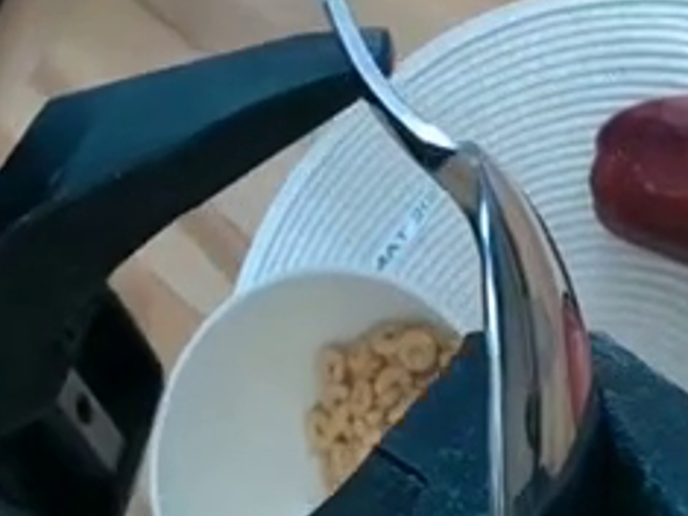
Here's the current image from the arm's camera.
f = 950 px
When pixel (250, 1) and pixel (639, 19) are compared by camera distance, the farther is pixel (250, 1).
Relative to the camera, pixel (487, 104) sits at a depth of 40.0 cm.
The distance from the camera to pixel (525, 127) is 39.1 cm.
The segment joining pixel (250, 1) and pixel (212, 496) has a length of 23.1 cm.
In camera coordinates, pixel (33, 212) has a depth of 14.5 cm.
